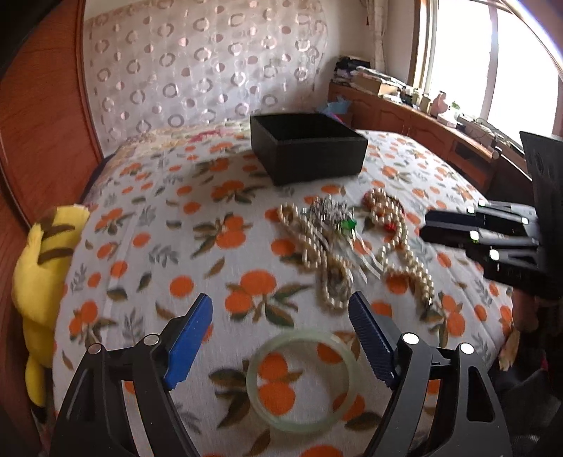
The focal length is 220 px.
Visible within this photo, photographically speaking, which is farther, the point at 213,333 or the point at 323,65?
the point at 323,65

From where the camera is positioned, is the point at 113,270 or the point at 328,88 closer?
the point at 113,270

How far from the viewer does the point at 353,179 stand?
274 mm

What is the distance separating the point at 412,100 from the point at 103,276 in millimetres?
2134

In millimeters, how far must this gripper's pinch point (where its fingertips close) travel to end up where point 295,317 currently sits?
28

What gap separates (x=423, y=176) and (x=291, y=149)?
0.833 feet

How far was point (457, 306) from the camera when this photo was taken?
0.146m

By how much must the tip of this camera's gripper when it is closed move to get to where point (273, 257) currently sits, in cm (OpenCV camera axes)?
(-0.6, -1.9, 5.1)

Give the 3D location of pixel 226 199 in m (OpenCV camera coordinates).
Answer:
(-0.061, -0.044, 0.234)

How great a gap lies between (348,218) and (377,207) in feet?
0.154

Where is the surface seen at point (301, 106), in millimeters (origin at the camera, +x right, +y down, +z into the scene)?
(216, -1391, 1951)

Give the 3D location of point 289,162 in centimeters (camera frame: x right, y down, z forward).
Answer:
(0.9, -8.6, 23.3)

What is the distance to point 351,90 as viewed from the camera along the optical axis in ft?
5.261

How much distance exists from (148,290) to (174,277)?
1.05 inches

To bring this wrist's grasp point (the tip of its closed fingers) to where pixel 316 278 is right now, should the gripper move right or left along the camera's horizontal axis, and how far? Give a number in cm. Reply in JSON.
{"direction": "right", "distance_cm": 2.8}

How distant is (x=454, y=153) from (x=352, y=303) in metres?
1.427

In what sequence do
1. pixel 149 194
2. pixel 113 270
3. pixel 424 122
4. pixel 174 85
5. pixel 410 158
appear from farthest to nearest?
pixel 174 85 → pixel 424 122 → pixel 410 158 → pixel 149 194 → pixel 113 270

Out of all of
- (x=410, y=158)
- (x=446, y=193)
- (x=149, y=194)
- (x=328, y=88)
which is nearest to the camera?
(x=149, y=194)

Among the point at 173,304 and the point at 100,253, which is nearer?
the point at 173,304

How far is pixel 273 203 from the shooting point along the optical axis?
23.1cm

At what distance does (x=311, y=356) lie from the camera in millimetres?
126

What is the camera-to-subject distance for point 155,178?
26.9 cm

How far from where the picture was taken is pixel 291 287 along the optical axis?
0.533 ft

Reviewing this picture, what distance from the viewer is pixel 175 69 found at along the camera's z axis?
4.239ft

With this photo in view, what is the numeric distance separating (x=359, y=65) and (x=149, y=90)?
1996mm

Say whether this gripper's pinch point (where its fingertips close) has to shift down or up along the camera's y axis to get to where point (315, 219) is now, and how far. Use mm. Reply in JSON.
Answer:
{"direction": "up", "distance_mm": 53}

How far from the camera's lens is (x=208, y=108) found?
1697mm
